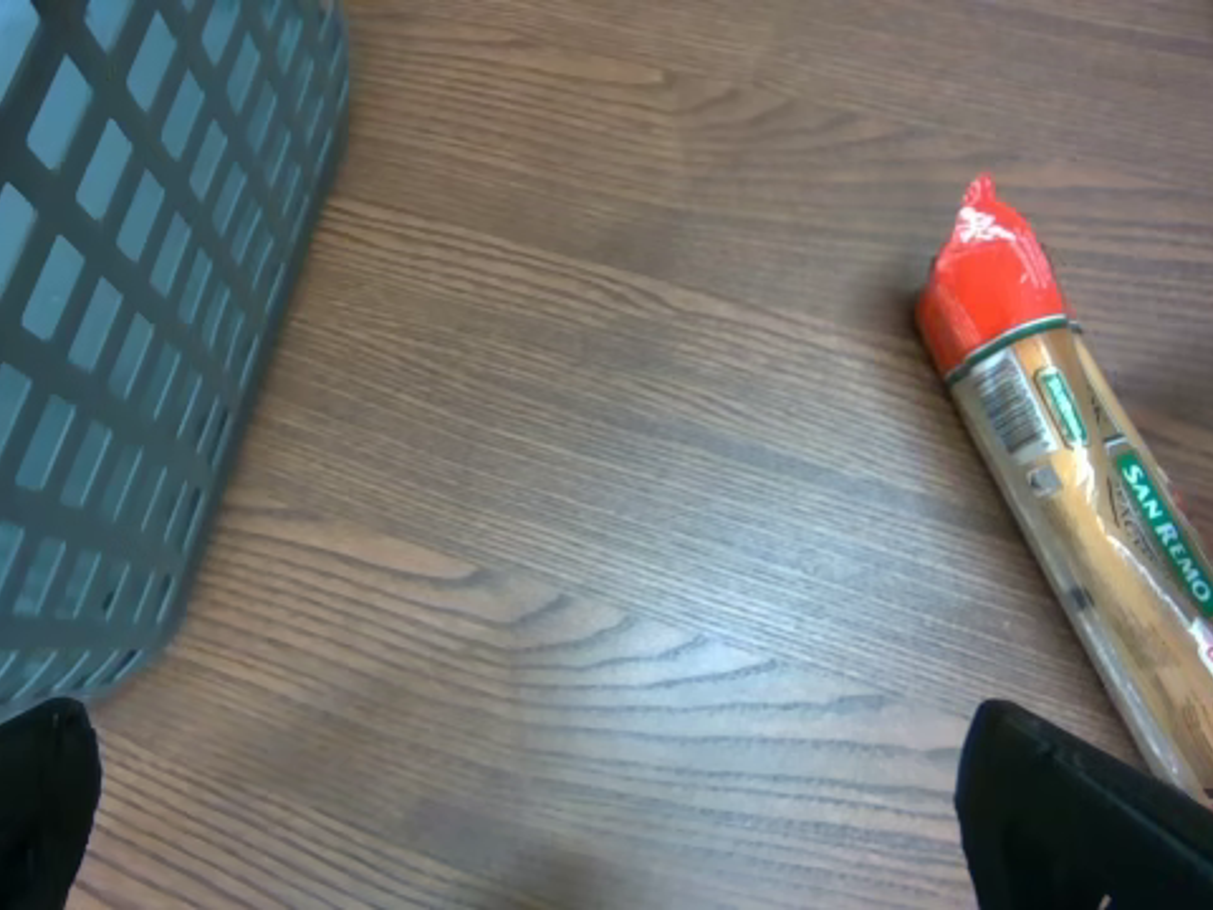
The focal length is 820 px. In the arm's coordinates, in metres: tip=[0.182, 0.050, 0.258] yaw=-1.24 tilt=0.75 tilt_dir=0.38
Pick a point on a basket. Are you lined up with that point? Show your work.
Basket: at (8, 218)
Where the gripper would land if lowered vertically: (536, 719)
Error right in the picture ≈ -0.118 m
Error up in the picture ≈ 0.109 m
Picture right, in the arm's axes = (cos(yaw), sin(yaw)) = (cos(-1.24), sin(-1.24)) = (0.325, -0.946)
Picture up, in the arm's axes = (-sin(yaw), cos(yaw)) = (0.946, 0.325)
Move = error right × picture right + error up × picture up = -0.118 × (0.325, -0.946) + 0.109 × (0.946, 0.325) = (0.065, 0.147) m
New position = tip + move = (0.182, 0.050) + (0.065, 0.147) = (0.247, 0.197) m
Length of the move = √(0.065² + 0.147²) = 0.161 m
Lined up (within 0.02 m)? 0.161 ≥ 0.02, so no
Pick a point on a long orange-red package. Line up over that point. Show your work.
Long orange-red package: at (1199, 683)
Where the gripper would land if lowered vertically: (536, 719)
Error right in the picture ≈ 0.246 m
Error up in the picture ≈ 0.015 m
Picture right, in the arm's axes = (cos(yaw), sin(yaw)) = (cos(-1.24), sin(-1.24)) = (0.325, -0.946)
Picture up, in the arm's axes = (-sin(yaw), cos(yaw)) = (0.946, 0.325)
Move = error right × picture right + error up × picture up = 0.246 × (0.325, -0.946) + 0.015 × (0.946, 0.325) = (0.094, -0.228) m
New position = tip + move = (0.182, 0.050) + (0.094, -0.228) = (0.276, -0.178) m
Length of the move = √(0.094² + (-0.228)²) = 0.247 m
Lined up before the move (within 0.02 m)? 0.247 ≥ 0.02, so no
